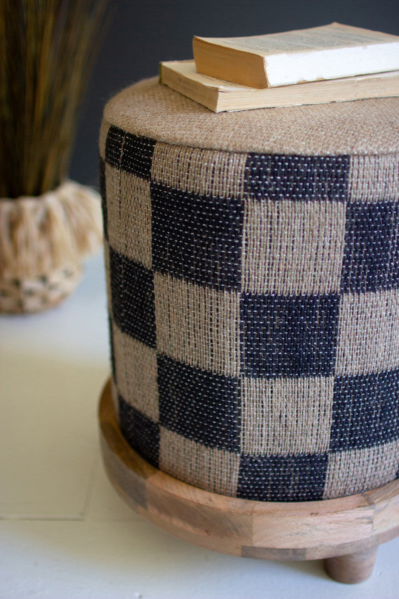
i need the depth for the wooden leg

around 89.3 cm

